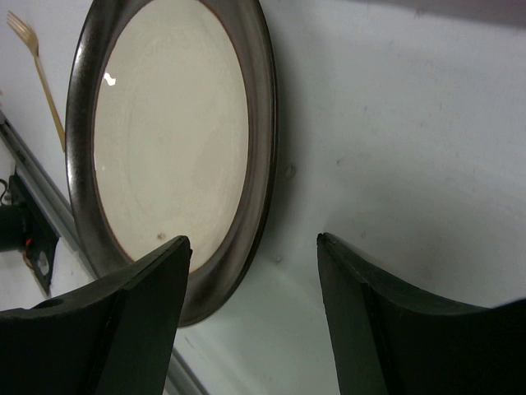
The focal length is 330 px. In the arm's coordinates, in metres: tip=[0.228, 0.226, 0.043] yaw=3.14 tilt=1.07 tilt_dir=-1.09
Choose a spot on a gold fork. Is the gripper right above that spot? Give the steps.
Gold fork: at (25, 32)
Going straight down, the gripper lands at: (261, 240)
Offset right in the picture ≈ -0.370 m
Offset up in the picture ≈ 0.230 m
Picture right, in the arm's axes = (cos(yaw), sin(yaw)) = (cos(3.14), sin(3.14)) = (-1.000, 0.002)
Picture up, in the arm's axes = (-sin(yaw), cos(yaw)) = (-0.002, -1.000)
Move = offset right × picture right + offset up × picture up = -0.370 × (-1.000, 0.002) + 0.230 × (-0.002, -1.000) = (0.370, -0.231) m
Target = tip + move = (0.228, 0.226) + (0.370, -0.231) = (0.598, -0.005) m
Length of the move = √(0.370² + (-0.231)²) = 0.436 m
Lined up (within 0.02 m)? 0.436 ≥ 0.02, so no
